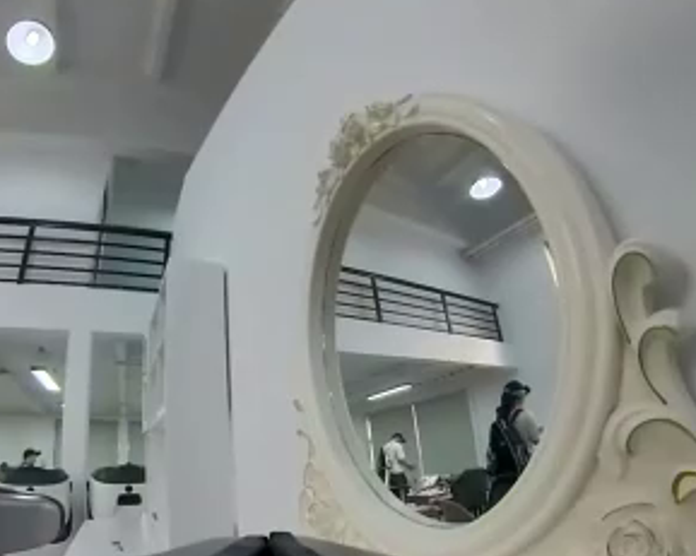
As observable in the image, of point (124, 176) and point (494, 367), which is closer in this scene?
point (494, 367)

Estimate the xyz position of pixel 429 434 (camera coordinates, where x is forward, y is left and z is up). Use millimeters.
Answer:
(452, -113, -200)

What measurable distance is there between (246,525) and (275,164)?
1.13m

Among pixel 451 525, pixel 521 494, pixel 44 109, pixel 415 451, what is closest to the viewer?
pixel 521 494

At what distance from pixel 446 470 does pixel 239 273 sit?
105.8cm

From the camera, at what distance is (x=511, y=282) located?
1.317ft

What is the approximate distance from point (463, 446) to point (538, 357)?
13.9 centimetres

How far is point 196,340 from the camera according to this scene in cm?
127.9

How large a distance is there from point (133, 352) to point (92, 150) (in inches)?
101.37

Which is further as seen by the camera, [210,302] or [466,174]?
[210,302]

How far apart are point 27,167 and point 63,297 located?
1.94 metres

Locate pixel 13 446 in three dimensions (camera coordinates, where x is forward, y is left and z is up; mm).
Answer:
(3782, 5207, -2461)

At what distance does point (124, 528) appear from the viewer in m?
1.21

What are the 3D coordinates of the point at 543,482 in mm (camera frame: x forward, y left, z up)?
(283, -182, -171)

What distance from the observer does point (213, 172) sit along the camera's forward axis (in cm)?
203.6

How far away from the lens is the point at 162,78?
4.29 metres

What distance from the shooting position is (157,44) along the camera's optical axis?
384.6 centimetres

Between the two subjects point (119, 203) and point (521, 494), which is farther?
point (119, 203)

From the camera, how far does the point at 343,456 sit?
553 millimetres

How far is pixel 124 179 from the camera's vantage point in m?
4.16

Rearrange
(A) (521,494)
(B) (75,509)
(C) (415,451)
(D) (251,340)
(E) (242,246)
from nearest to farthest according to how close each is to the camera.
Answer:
(A) (521,494) → (C) (415,451) → (D) (251,340) → (E) (242,246) → (B) (75,509)

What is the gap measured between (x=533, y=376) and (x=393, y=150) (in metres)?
0.40

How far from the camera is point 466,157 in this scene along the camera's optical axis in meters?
0.48
